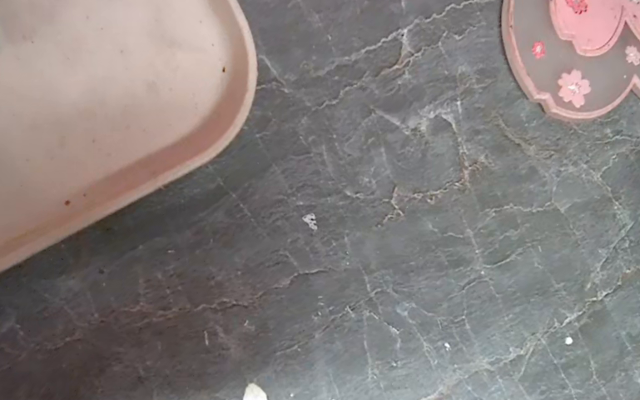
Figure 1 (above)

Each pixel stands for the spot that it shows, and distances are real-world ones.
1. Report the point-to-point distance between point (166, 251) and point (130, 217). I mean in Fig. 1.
15 mm
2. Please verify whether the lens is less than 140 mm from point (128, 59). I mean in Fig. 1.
no
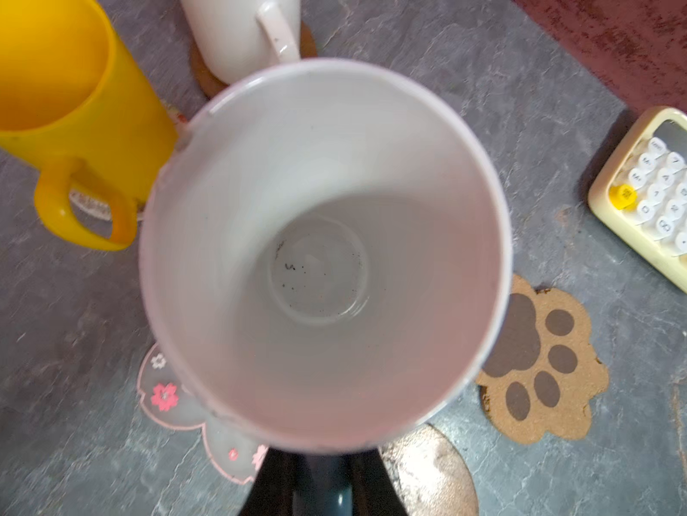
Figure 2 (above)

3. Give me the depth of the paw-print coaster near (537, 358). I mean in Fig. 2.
239 mm
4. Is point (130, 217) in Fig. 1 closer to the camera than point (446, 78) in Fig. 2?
yes
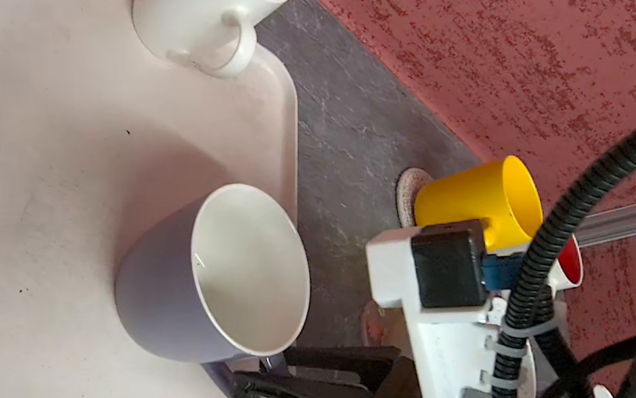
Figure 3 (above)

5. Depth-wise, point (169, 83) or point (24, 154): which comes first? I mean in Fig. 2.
point (24, 154)
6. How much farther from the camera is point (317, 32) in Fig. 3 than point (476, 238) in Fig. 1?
364 mm
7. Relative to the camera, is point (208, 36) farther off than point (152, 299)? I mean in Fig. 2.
yes
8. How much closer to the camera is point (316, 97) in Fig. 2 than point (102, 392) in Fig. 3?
209 mm
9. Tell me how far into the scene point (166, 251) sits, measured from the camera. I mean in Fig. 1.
183 mm
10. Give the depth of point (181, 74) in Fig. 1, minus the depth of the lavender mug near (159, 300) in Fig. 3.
-86 mm
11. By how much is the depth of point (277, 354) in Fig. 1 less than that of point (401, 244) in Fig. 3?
60 mm
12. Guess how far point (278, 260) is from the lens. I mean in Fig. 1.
192 mm
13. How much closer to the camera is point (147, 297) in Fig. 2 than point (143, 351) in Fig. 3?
249 mm
